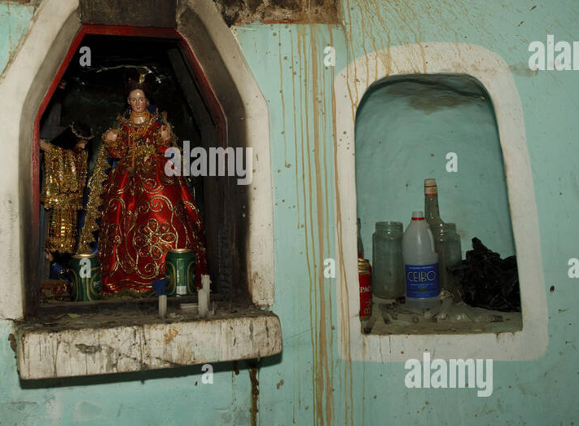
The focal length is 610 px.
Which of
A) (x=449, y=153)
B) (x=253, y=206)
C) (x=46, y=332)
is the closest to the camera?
(x=46, y=332)

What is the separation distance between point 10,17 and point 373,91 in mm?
1526

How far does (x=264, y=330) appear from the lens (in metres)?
2.18

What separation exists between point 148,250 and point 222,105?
2.21 feet

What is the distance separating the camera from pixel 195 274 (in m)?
2.39

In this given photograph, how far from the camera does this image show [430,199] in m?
3.00

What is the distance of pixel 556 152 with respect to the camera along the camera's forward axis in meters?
2.53

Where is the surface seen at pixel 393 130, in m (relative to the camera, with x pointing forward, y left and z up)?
(3.09, -0.50, 0.41)

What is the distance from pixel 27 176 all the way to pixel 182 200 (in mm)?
695

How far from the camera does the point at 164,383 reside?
2.20 meters

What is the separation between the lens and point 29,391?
2027 millimetres

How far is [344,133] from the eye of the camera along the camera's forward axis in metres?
2.43

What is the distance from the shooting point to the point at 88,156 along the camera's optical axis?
9.39 feet

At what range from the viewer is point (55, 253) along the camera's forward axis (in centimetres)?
254

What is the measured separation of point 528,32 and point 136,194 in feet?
5.63

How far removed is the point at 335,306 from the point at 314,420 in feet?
1.43

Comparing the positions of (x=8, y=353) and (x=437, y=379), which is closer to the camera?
(x=8, y=353)

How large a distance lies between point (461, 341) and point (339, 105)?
1.02 metres

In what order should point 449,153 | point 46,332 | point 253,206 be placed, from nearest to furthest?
1. point 46,332
2. point 253,206
3. point 449,153

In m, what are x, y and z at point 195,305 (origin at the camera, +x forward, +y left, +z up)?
(2.26, 0.35, -0.35)

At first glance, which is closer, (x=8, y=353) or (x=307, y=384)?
(x=8, y=353)

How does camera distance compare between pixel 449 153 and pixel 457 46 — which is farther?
pixel 449 153

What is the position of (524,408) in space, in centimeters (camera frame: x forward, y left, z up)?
(248, -88, -74)
